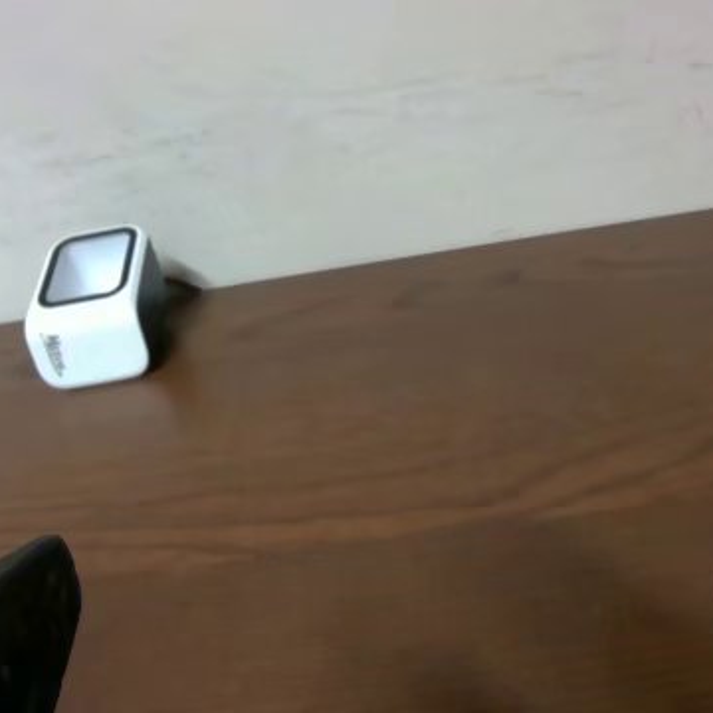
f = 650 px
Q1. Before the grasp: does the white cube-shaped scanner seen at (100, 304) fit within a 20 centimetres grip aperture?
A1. yes

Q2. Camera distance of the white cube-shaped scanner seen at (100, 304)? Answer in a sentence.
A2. The camera's distance to the white cube-shaped scanner seen at (100, 304) comes out to 47.0 centimetres.

